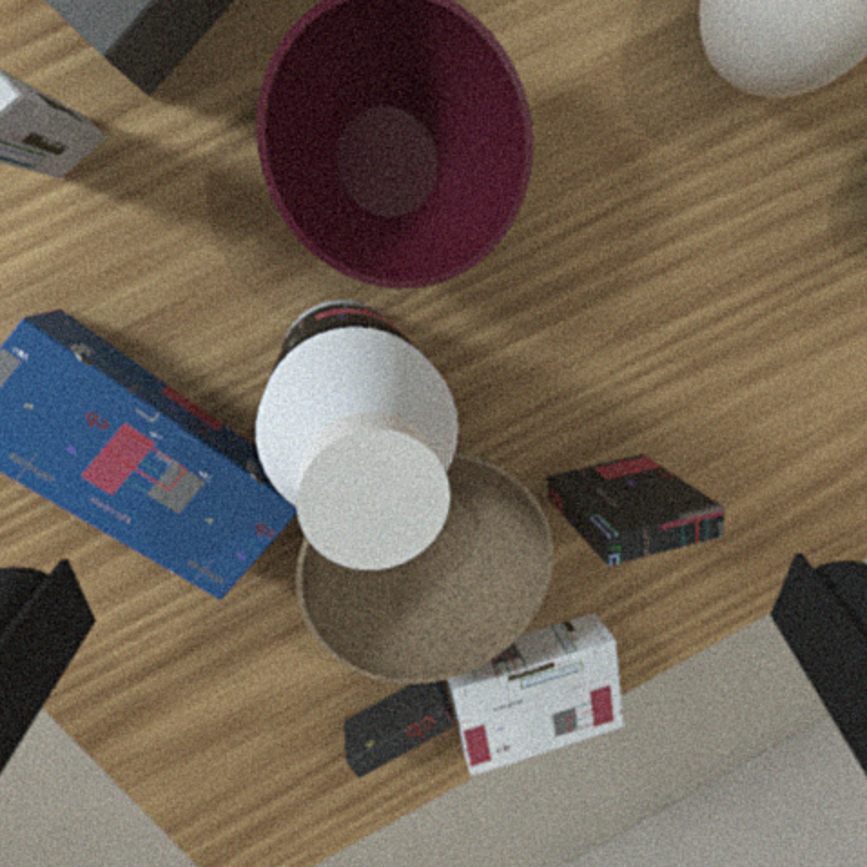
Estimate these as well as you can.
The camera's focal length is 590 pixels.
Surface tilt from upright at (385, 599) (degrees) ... 40
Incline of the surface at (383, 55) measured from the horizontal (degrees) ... 57
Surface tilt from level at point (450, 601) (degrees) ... 53
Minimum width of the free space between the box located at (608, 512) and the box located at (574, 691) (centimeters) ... 7.2
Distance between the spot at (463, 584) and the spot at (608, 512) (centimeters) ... 8.3
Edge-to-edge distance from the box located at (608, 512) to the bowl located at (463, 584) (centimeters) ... 1.4
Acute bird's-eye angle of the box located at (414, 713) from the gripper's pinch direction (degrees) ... 25
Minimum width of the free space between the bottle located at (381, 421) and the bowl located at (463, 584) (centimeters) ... 0.6
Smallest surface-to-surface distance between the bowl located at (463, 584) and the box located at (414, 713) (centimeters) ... 3.2
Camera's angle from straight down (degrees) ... 20
